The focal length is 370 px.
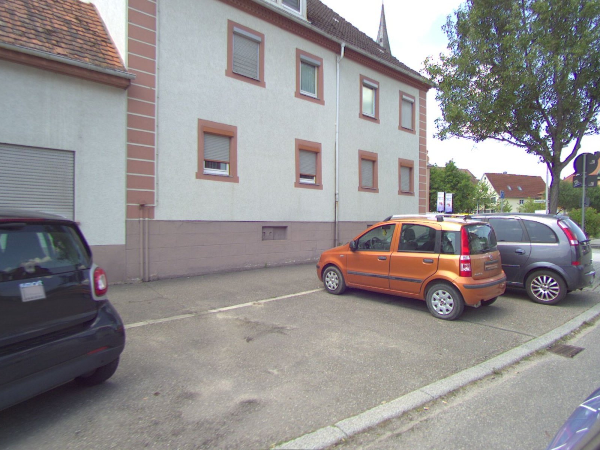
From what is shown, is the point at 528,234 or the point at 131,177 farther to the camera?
the point at 131,177

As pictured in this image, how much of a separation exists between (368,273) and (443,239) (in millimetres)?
1522

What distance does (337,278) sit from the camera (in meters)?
7.35

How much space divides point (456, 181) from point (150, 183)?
6844 centimetres

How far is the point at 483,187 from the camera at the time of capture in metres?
80.0

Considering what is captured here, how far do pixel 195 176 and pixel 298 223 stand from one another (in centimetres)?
364

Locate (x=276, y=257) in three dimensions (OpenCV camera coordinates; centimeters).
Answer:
(-70, 90, 1086)

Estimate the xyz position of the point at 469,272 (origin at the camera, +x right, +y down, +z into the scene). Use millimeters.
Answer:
(2522, 684, 5595)

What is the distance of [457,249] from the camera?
5.67 meters

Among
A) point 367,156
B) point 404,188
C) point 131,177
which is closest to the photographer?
point 131,177

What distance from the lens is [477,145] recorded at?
1060 cm

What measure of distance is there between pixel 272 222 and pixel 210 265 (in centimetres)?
225

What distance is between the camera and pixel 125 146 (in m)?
8.05

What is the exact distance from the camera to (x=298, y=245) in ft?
37.5

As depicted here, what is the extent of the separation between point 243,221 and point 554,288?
7036mm

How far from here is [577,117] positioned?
9.11 meters

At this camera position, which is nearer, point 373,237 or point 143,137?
point 373,237

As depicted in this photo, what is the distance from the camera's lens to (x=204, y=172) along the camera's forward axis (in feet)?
30.5

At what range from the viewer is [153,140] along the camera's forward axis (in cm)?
844

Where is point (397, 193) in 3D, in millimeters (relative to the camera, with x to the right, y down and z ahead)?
(3909, -1211, 15047)

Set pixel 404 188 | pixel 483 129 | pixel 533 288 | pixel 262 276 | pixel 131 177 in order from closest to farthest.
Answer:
pixel 533 288
pixel 131 177
pixel 262 276
pixel 483 129
pixel 404 188

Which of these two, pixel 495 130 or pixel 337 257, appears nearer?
pixel 337 257

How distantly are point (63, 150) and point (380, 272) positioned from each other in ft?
21.3
